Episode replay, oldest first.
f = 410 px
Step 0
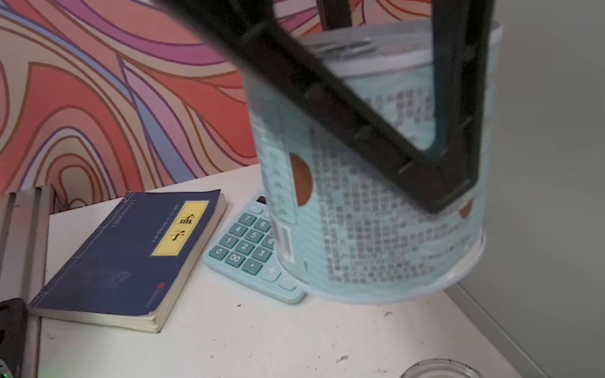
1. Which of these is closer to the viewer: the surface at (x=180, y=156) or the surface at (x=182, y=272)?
The surface at (x=182, y=272).
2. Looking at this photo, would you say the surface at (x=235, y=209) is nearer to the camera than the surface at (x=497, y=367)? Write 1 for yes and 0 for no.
0
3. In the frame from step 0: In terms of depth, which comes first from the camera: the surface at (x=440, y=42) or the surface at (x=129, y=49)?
The surface at (x=440, y=42).
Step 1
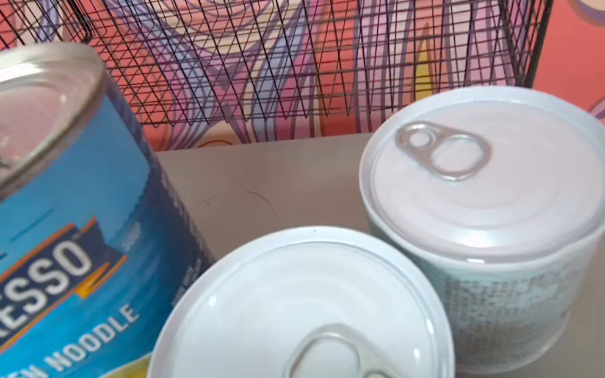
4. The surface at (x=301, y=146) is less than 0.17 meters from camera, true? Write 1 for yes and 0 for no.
0
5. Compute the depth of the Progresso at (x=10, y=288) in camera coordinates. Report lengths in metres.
0.089 meters.
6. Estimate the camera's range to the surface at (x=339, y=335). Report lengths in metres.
0.092 meters.
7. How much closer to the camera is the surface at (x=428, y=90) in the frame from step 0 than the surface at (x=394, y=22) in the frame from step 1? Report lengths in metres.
0.307 meters.
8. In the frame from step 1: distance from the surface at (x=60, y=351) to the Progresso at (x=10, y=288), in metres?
0.022 meters.
